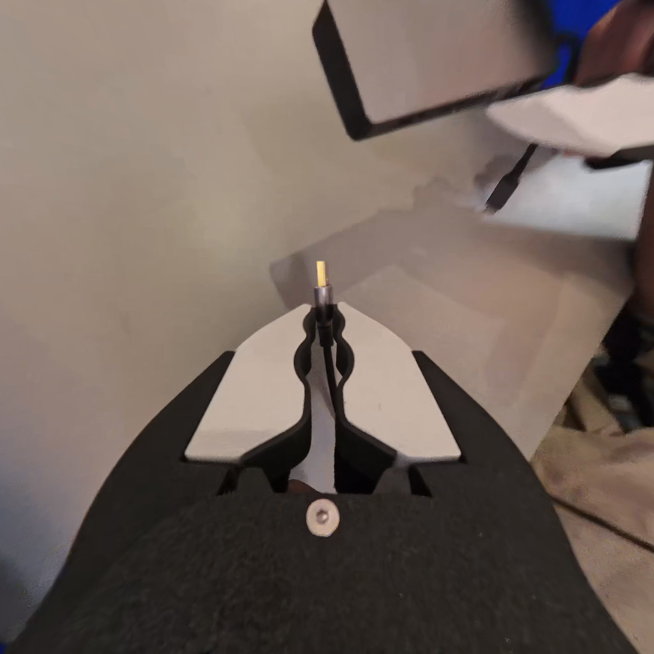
**Question:** At what distance from the camera does the point at (x=509, y=282) appear in inches? Digits only.
**Answer:** 9.2

**Question:** Work out whether the point at (x=216, y=120) or the point at (x=98, y=558) is the more distant one.
**Answer:** point at (x=216, y=120)

**Question:** From this vantage point, how far off is the point at (x=651, y=24) in inches? Digits only.
**Answer:** 4.9

**Question:** Checking: how far is the point at (x=263, y=467) from my camera right now in inches? Digits only.
**Answer:** 2.6

